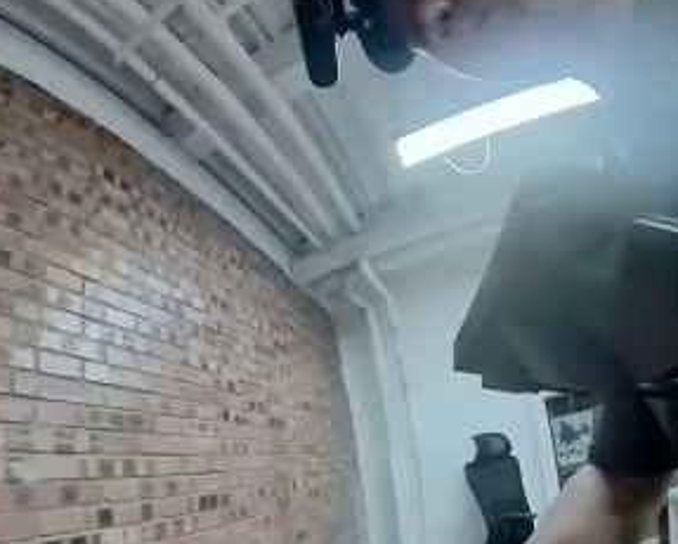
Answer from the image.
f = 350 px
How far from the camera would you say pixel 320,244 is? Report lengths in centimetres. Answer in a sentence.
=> From the lens, pixel 320,244 is about 252.2 centimetres away.
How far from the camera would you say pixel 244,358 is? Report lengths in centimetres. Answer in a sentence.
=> From the lens, pixel 244,358 is about 145.0 centimetres away.
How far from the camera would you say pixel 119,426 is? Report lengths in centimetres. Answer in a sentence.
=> From the lens, pixel 119,426 is about 69.9 centimetres away.
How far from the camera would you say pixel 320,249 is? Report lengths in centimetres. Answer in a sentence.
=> From the lens, pixel 320,249 is about 257.0 centimetres away.
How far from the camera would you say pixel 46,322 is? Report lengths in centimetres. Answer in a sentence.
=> From the lens, pixel 46,322 is about 63.0 centimetres away.
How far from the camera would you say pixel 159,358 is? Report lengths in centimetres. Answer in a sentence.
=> From the lens, pixel 159,358 is about 95.6 centimetres away.
